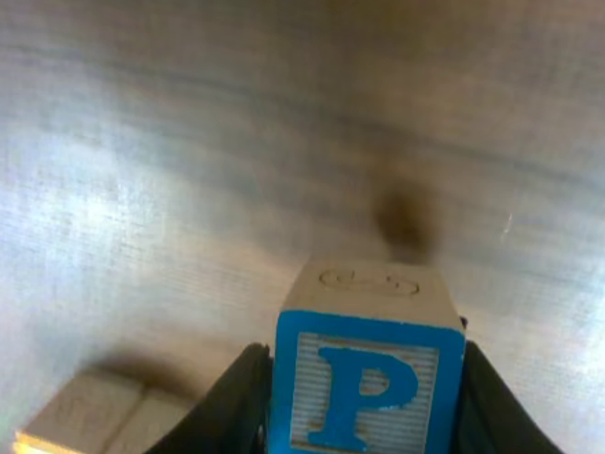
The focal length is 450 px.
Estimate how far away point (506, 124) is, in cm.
8.8
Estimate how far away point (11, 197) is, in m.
0.132
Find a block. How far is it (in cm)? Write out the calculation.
Location: (370, 343)
Opposite edges: (275, 355), (461, 368)
Apparent span = sqrt((461 - 275)**2 + (368 - 355)**2) = 186 px
Real span ~ 3.0 cm
Depth = focal length * real span / apparent span = 450 * 3.0 / 186 = 7.3 cm
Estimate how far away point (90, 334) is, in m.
0.156
